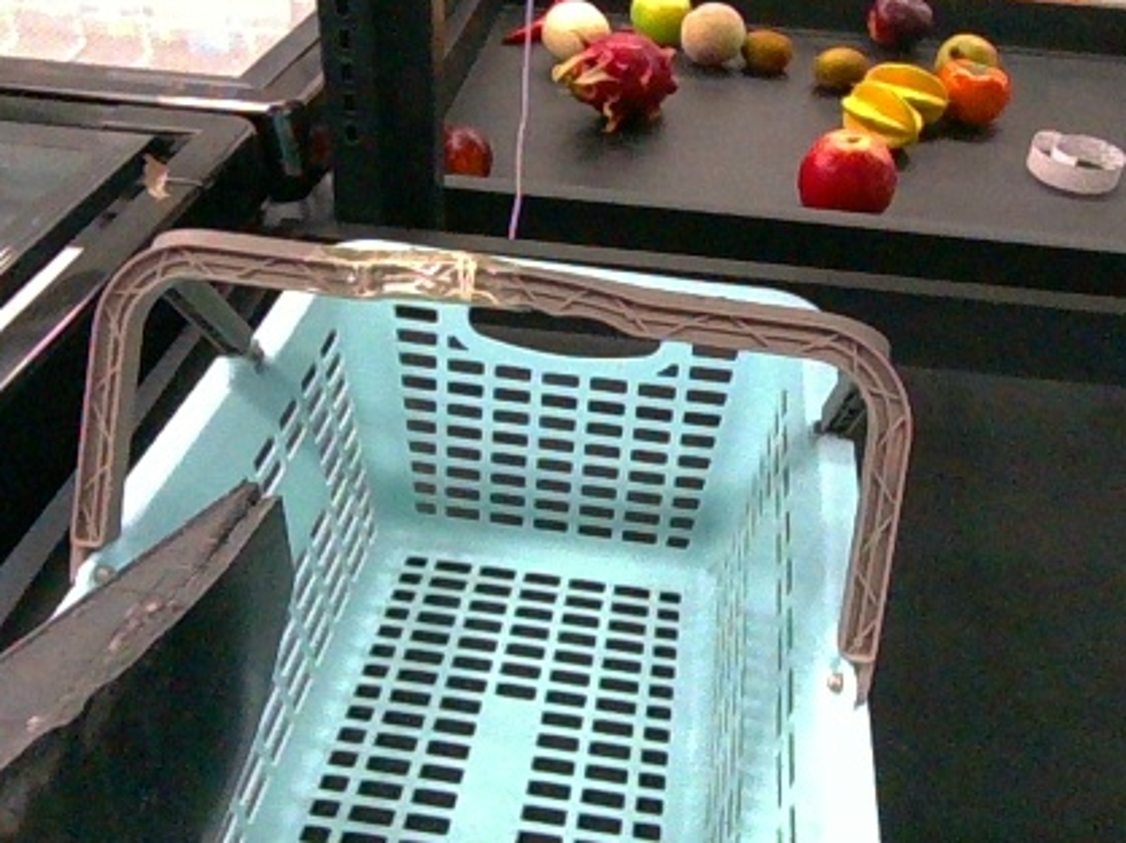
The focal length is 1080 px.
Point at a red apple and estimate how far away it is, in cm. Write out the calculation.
Pixel: (847, 173)
Endpoints: (801, 171), (895, 171)
Apparent span = 895 - 801 = 94 px
Real span ≈ 9.4 cm
Depth = focal length · real span / apparent span = 1080 · 9.4 / 94 = 108.0 cm
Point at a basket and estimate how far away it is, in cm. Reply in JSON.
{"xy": [567, 725], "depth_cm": 58.5}
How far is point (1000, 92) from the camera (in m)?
1.321
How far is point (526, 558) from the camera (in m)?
0.685
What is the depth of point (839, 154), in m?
1.083
